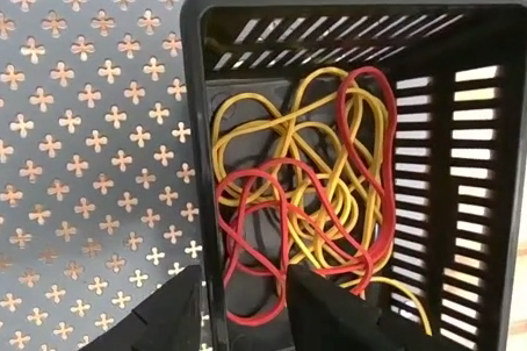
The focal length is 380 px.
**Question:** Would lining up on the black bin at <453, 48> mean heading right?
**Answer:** yep

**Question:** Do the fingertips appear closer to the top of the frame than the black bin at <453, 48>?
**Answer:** nope

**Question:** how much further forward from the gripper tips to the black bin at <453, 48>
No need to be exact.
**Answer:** 17 centimetres

